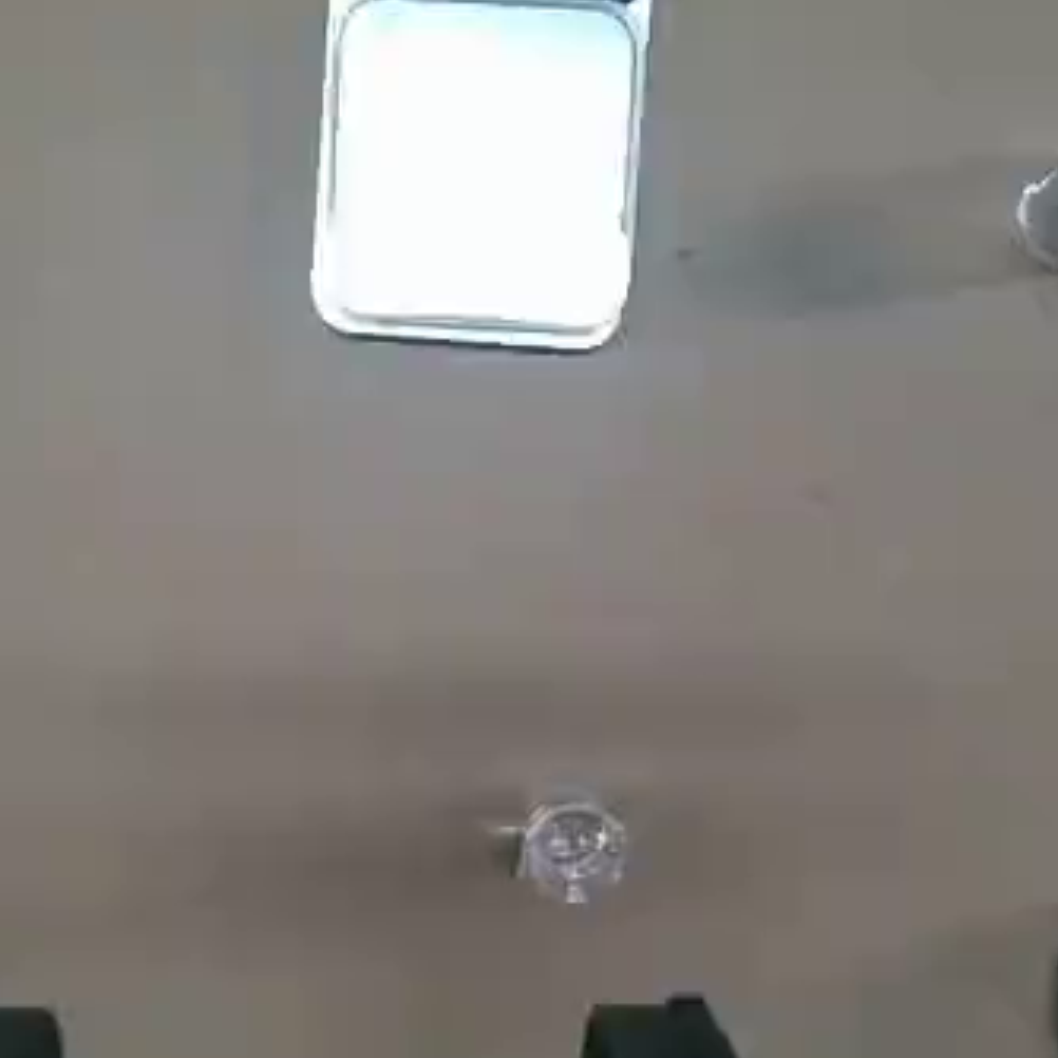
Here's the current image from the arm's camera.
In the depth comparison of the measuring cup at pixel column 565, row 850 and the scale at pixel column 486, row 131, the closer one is the scale.
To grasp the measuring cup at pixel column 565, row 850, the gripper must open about 57 millimetres.
